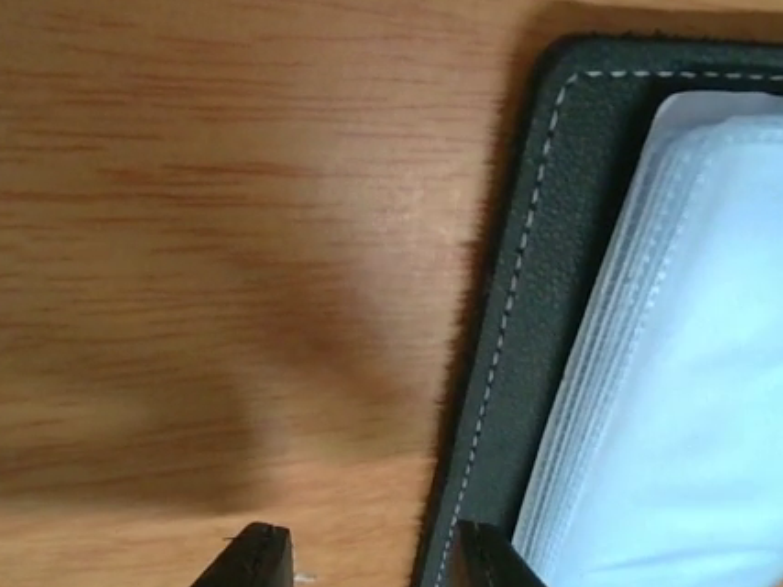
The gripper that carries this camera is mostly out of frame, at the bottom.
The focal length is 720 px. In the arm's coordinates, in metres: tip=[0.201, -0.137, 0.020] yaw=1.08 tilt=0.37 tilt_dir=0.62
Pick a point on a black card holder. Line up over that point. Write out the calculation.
Black card holder: pixel (598, 88)
Where the gripper would land: (341, 486)
Gap right in the picture ≈ 0.028 m
Gap up in the picture ≈ 0.058 m
Picture right, in the arm's axes = (cos(yaw), sin(yaw)) = (cos(1.08), sin(1.08)) = (0.471, 0.882)
Picture up, in the arm's axes = (-sin(yaw), cos(yaw)) = (-0.882, 0.471)
Move = gap right × picture right + gap up × picture up = 0.028 × (0.471, 0.882) + 0.058 × (-0.882, 0.471) = (-0.038, 0.052) m
Target = tip + move = (0.201, -0.137) + (-0.038, 0.052) = (0.163, -0.085) m
Distance to move = √((-0.038)² + 0.052²) = 0.064 m
Lined up already (within 0.02 m)? 0.064 ≥ 0.02, so no
